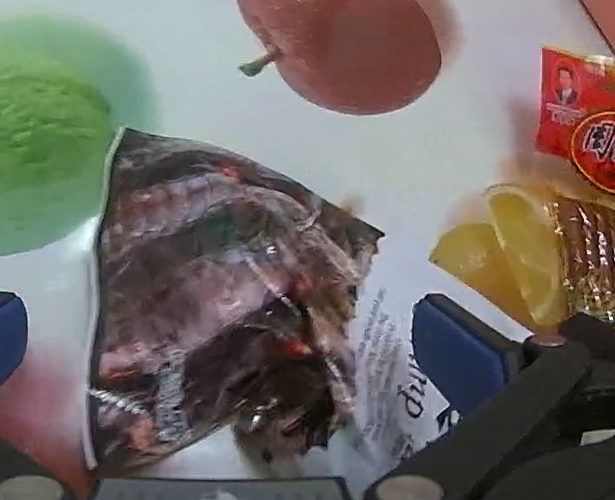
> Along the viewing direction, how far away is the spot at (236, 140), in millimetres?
About 204 mm from the camera.
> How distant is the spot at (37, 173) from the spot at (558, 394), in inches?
I'd say 6.0 in.
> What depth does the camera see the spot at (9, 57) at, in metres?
Maybe 0.189 m.
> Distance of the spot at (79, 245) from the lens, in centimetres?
That's 17.4 cm.
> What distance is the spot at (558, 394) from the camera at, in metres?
It's 0.085 m away.
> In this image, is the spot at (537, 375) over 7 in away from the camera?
Nope.
